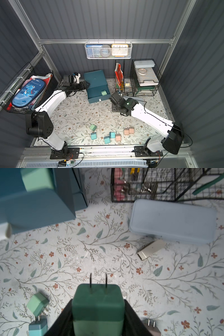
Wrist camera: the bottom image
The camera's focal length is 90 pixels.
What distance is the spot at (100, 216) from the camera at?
About 30.1 centimetres.

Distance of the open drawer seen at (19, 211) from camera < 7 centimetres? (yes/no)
No

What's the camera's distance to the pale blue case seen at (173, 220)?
That's 27.0 centimetres.

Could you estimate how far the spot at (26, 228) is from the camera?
The spot at (26, 228) sits about 13.6 centimetres away.

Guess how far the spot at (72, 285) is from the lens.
27.8 centimetres.

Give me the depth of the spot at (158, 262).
That's 28.5 centimetres.

